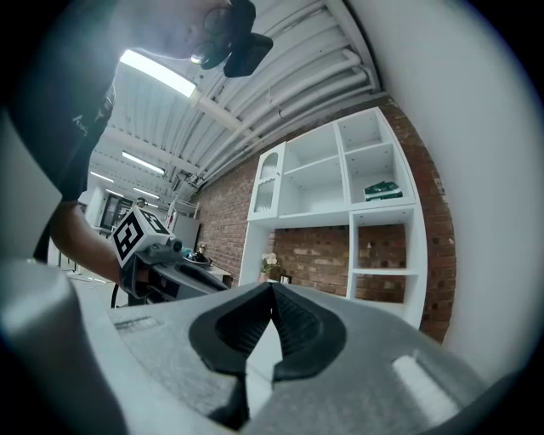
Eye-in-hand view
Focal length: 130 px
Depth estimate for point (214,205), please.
That's 262.3 centimetres.
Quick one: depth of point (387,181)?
63.7 centimetres.
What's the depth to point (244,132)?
It's roughly 174.0 centimetres from the lens.
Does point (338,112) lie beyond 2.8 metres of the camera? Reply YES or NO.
NO
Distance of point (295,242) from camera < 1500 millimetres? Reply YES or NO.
YES
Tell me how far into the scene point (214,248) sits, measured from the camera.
Estimated at 203.4 centimetres.
